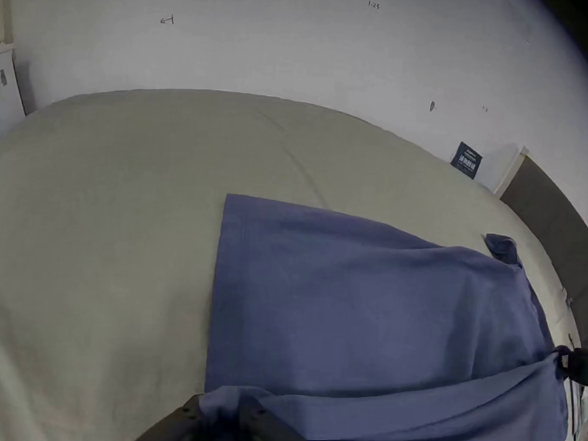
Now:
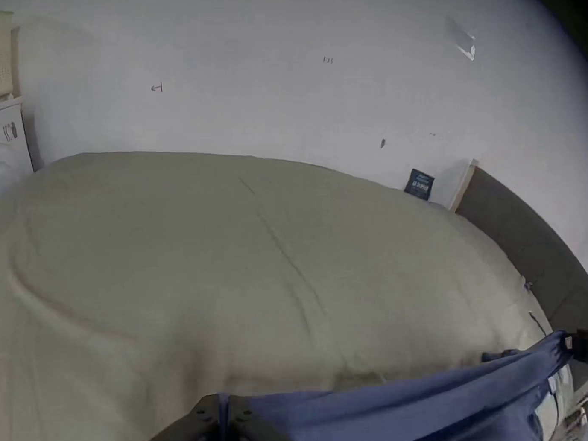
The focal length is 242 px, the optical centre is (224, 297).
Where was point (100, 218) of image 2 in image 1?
[66, 157]
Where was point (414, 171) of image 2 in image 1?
[462, 145]
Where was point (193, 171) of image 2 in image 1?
[203, 104]
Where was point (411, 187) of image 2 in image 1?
[458, 161]
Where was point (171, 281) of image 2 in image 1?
[130, 244]
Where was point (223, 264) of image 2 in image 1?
[225, 219]
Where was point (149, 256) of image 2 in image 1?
[109, 204]
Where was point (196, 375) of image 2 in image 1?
out of view
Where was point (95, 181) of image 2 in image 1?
[79, 118]
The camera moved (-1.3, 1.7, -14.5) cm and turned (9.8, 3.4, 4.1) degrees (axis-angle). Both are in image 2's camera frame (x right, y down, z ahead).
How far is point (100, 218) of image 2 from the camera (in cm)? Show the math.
Match in image 1: (66, 157)
Lens distortion: too large to triangulate
Depth ~ 42.4 cm
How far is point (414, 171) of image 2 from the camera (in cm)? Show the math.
Match in image 1: (462, 145)
Lens distortion: too large to triangulate
Depth ~ 85.5 cm
